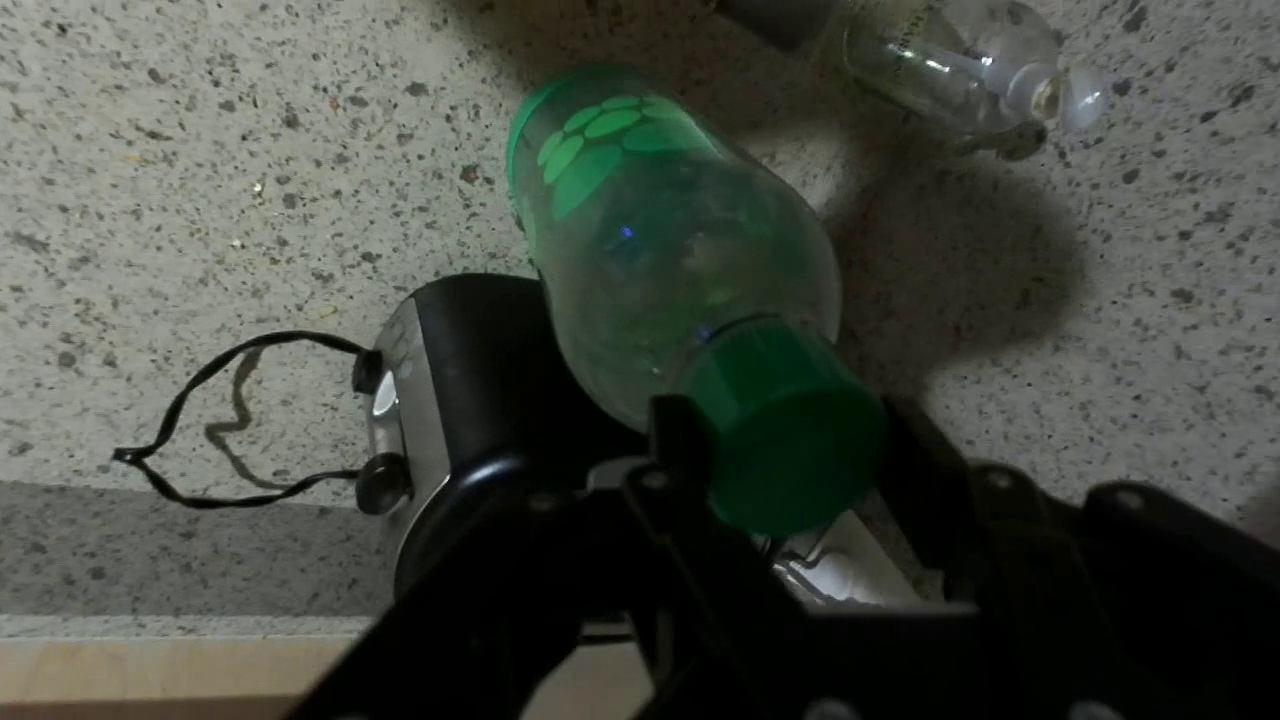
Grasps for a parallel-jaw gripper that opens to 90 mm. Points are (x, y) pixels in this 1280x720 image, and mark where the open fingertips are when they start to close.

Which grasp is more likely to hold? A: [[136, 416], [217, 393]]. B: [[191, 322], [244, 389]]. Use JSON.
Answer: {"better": "B", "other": "finger_hits_object"}

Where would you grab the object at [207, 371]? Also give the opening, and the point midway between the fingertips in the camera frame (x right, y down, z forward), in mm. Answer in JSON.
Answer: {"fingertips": [[165, 380], [190, 428]], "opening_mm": 36, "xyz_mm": [-268, 25, 421]}

